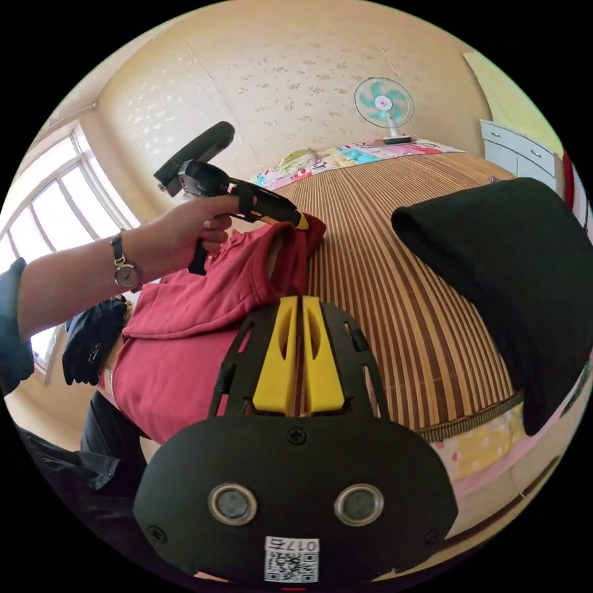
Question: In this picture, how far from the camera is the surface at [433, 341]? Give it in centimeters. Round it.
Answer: approx. 16 cm

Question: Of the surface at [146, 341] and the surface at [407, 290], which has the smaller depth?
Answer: the surface at [407, 290]

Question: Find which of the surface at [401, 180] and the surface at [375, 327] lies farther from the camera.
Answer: the surface at [401, 180]

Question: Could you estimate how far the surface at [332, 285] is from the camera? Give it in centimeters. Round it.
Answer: approx. 27 cm

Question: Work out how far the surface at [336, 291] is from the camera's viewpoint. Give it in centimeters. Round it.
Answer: approx. 26 cm

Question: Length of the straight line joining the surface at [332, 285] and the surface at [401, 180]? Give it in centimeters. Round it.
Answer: approx. 52 cm

